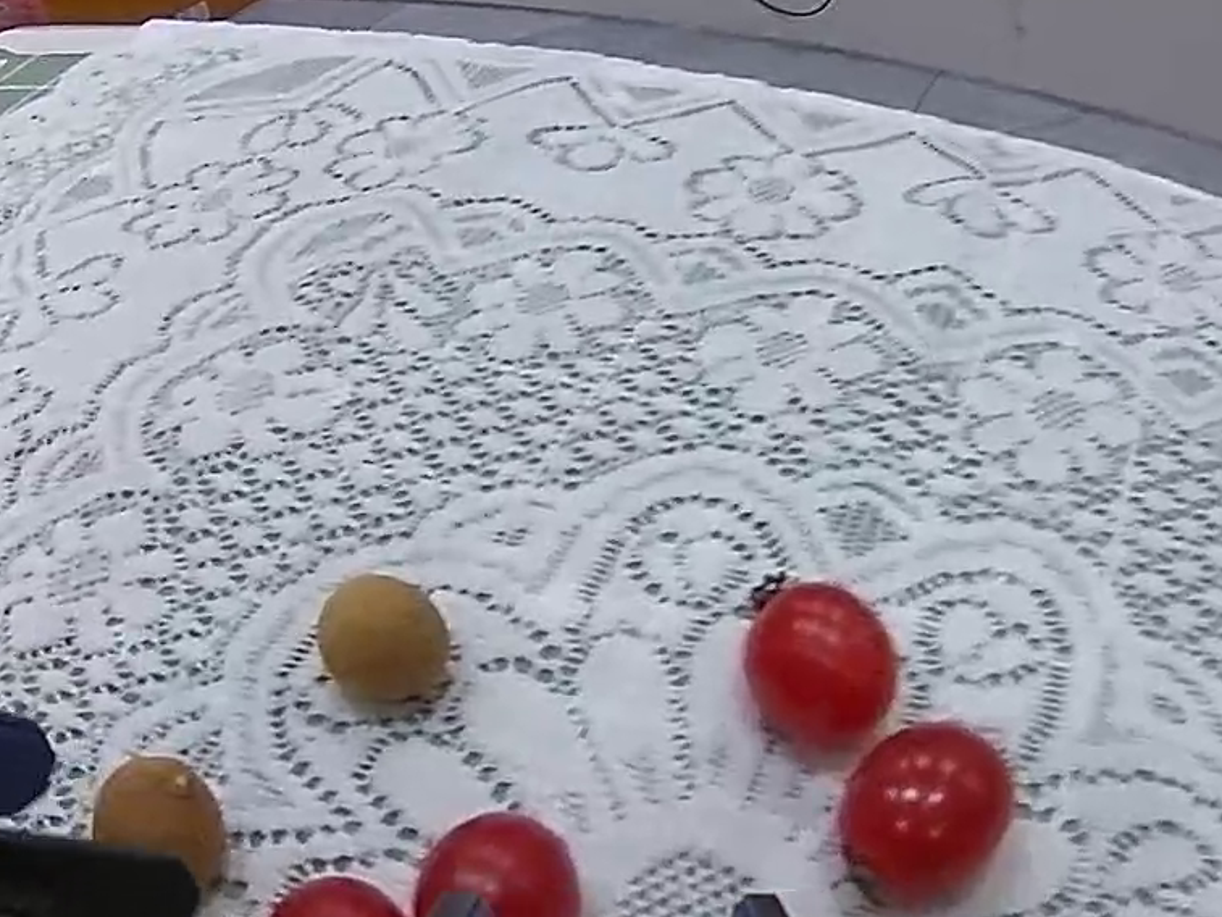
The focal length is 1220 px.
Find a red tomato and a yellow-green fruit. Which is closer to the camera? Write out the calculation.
Red tomato: at (932, 798), depth ≈ 20.8 cm
Yellow-green fruit: at (385, 644), depth ≈ 24.7 cm
Compare the depths: 20.8 < 24.7
Closer: red tomato
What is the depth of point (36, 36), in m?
0.589
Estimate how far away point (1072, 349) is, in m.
0.330
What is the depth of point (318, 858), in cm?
23.4
